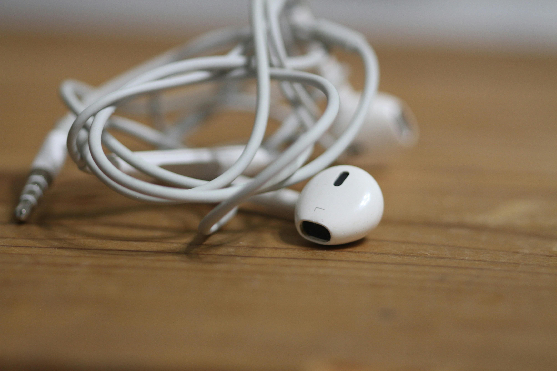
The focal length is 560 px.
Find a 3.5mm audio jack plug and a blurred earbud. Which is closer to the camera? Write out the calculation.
3.5mm audio jack plug: pixel (32, 193), depth ≈ 10.9 cm
Blurred earbud: pixel (377, 124), depth ≈ 13.9 cm
Depths: 10.9 < 13.9
Answer: 3.5mm audio jack plug
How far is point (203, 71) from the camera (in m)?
0.115
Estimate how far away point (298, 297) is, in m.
0.092
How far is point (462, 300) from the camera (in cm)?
9.2
